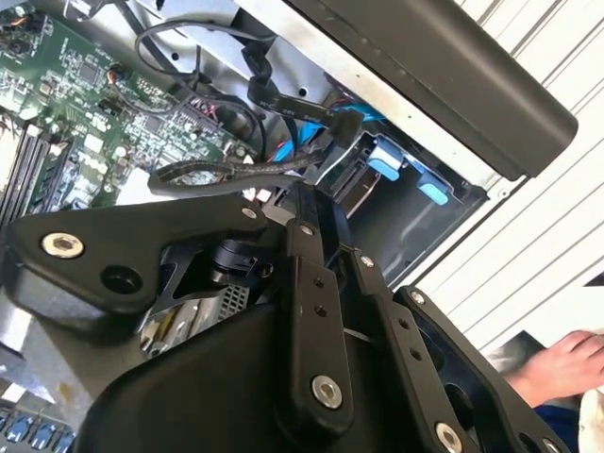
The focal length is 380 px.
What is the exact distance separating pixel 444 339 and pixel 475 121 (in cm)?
9.7

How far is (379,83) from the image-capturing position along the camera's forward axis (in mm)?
151

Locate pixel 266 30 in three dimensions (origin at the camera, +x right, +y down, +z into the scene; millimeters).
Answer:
(-18, -104, 199)

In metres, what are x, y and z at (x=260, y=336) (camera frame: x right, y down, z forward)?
(-0.009, 0.024, 0.082)

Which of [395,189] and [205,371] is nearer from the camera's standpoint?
[205,371]

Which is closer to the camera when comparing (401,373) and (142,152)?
(401,373)

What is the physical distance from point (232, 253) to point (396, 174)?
9.9 cm

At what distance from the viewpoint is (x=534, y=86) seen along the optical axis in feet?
0.512

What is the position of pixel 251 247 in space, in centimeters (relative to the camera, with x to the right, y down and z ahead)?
(-1.4, 0.7, 10.8)

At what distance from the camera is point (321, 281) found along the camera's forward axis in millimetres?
97

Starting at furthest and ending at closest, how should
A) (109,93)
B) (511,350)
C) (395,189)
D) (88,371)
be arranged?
(511,350) > (109,93) > (395,189) > (88,371)

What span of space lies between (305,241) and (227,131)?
0.226 meters

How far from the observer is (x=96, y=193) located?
0.343 metres

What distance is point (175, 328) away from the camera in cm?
36.4

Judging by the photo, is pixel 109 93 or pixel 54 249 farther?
pixel 109 93

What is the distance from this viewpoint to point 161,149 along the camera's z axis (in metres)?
0.321

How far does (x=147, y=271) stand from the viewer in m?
0.076

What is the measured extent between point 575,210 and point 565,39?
6.36 inches

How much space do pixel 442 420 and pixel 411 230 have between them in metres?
0.167

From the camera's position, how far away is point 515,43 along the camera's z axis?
0.948 ft

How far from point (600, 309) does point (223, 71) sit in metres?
0.601

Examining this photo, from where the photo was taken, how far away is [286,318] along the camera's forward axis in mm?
84

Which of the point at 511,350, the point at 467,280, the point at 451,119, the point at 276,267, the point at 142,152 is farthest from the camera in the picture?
the point at 511,350
